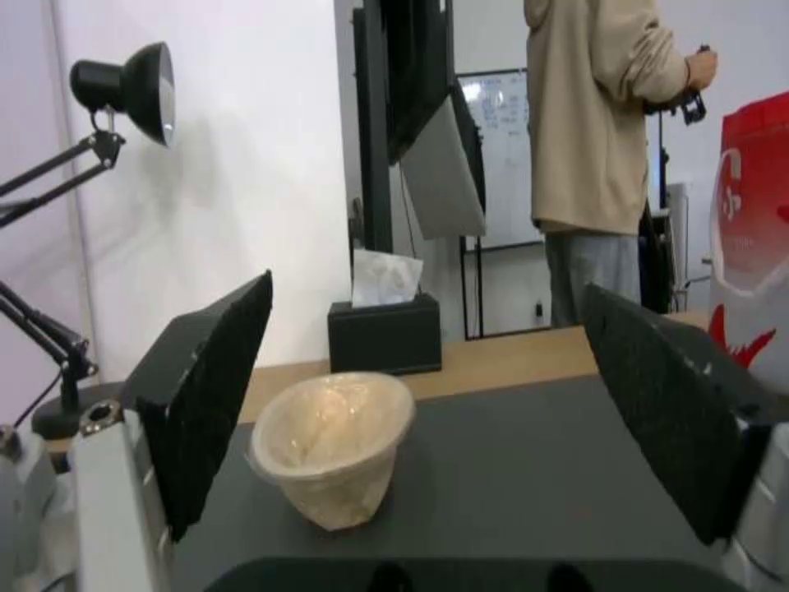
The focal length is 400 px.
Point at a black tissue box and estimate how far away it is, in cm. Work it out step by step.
Position in the image: (393, 339)
Opposite edges: (329, 340), (441, 332)
Apparent size = sqrt((441 - 329)^2 + (340 - 332)^2) = 112 px
Real size: about 19.7 cm
Depth = focal length * real size / apparent size = 400 * 19.7 / 112 = 70.4 cm
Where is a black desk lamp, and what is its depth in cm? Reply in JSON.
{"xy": [138, 89], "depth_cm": 61.2}
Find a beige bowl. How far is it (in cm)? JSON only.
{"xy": [327, 438], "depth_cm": 43.9}
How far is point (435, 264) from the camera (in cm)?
311.5
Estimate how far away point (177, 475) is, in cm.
8.0
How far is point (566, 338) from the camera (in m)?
0.821
